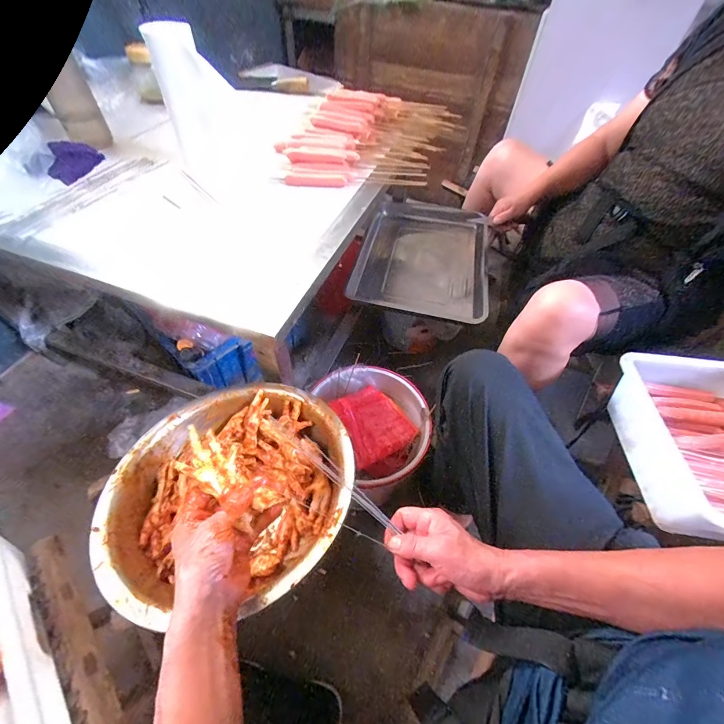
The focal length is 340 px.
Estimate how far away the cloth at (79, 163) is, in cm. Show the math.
Endpoints: (53, 158), (104, 158)
Physical size ≈ 9.1 cm
Size in pixels = 104 − 53 = 51 px
Distance = focal length × physical size ÷ size in pixels = 340 × 9.1 ÷ 51 = 60.7 cm
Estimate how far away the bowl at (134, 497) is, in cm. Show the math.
Endpoints: (93, 511), (348, 511)
Physical size ≈ 35.1 cm
Size in pixels = 348 − 93 = 255 px
Distance = focal length × physical size ÷ size in pixels = 340 × 35.1 ÷ 255 = 46.8 cm
